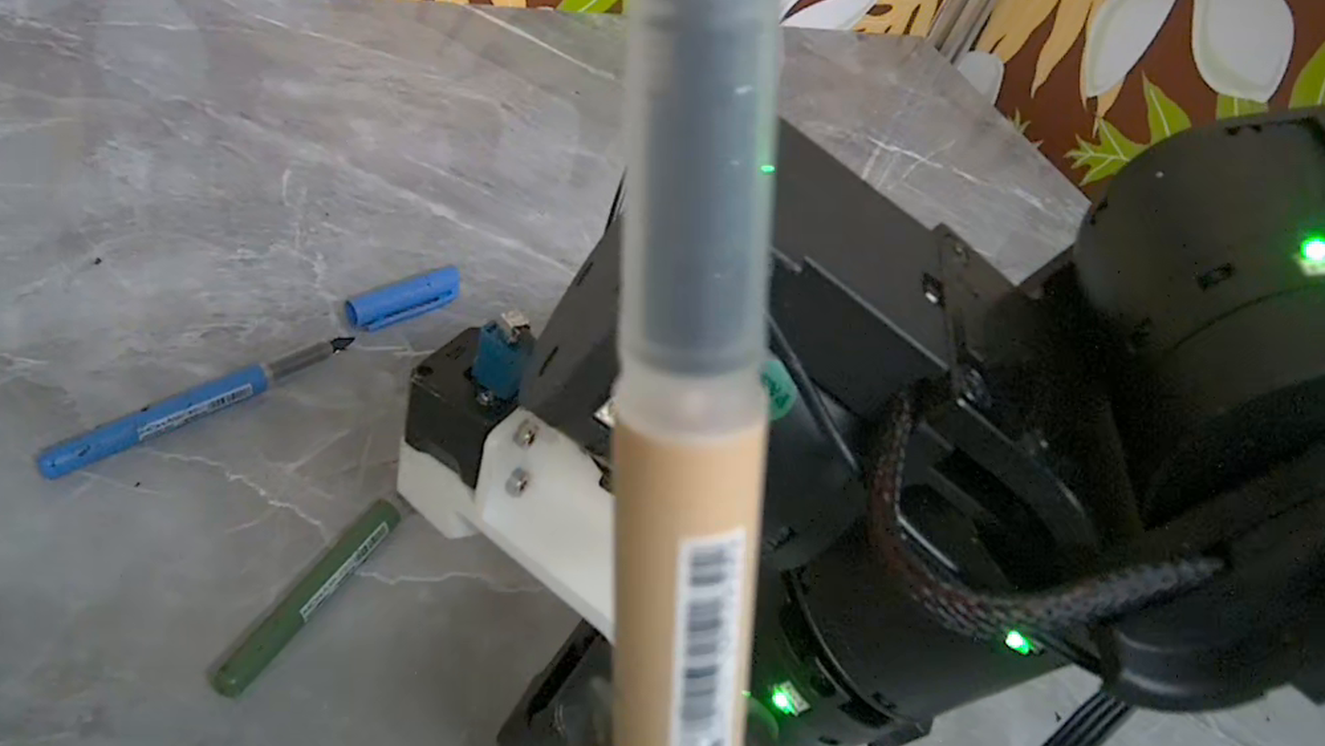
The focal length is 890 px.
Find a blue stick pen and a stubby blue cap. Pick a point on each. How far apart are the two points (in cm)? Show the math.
Blue stick pen: pixel (243, 384), depth ~ 36.2 cm
Stubby blue cap: pixel (429, 290), depth ~ 43.0 cm
Offset across the image ~ 6.7 cm
Depth offset = 43.0 - 36.2 = 6.8 cm
Straight-line distance = sqrt(offset across the image**2 + depth offset**2) = sqrt(6.7**2 + 6.8**2) = 9.5 cm
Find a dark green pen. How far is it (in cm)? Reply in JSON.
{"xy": [376, 522], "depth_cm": 34.0}
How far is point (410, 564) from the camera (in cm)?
34.2
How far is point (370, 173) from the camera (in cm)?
48.6
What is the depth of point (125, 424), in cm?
33.4
